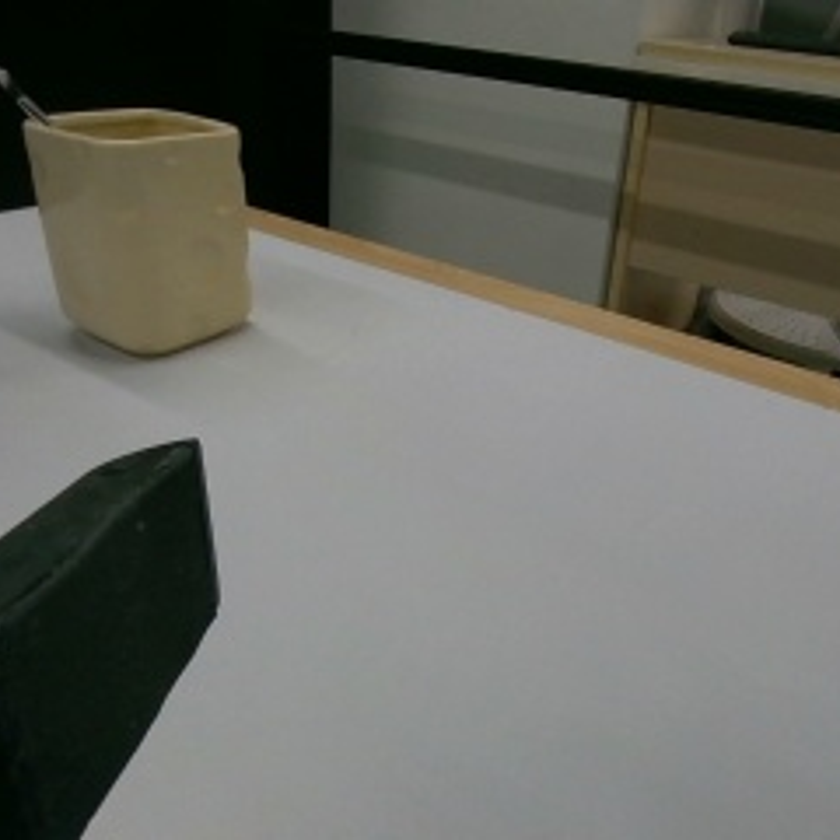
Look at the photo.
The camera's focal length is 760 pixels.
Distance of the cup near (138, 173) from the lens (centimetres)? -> Its depth is about 34.8cm.
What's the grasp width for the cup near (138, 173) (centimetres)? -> It measures about 9.6cm.
